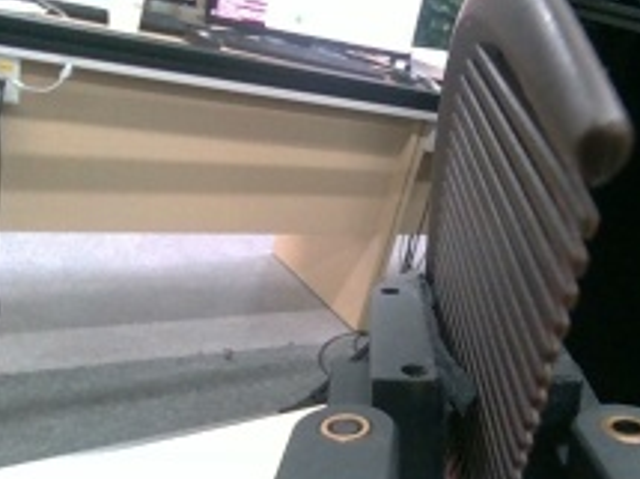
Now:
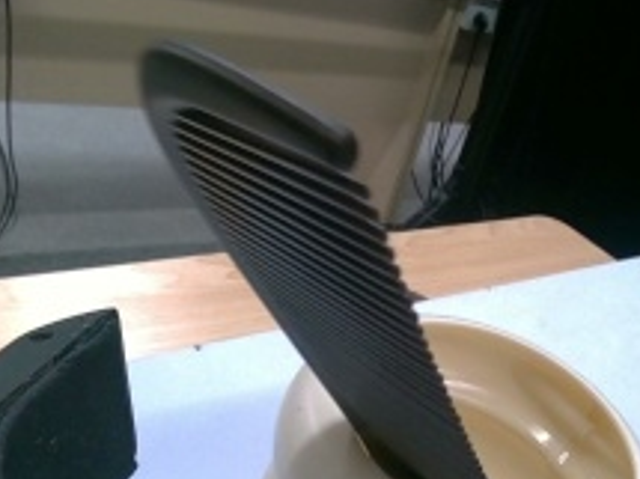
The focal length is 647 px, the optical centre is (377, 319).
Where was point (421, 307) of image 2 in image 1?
out of view
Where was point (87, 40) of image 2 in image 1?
[72, 174]
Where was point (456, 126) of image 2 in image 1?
[423, 237]
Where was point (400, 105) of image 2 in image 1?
[370, 220]
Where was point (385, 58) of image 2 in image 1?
[355, 179]
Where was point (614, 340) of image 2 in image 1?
out of view
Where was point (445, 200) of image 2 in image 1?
hidden
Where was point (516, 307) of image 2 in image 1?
hidden
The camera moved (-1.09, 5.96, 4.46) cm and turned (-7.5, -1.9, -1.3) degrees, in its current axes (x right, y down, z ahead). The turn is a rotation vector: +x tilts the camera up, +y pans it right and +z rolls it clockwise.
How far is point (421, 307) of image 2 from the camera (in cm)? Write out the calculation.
Match in image 1: out of view, so can't triangulate
Depth by eye ≈ 38.5 cm
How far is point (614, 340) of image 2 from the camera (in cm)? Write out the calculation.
Match in image 1: out of view, so can't triangulate
Depth by eye ≈ 40.9 cm
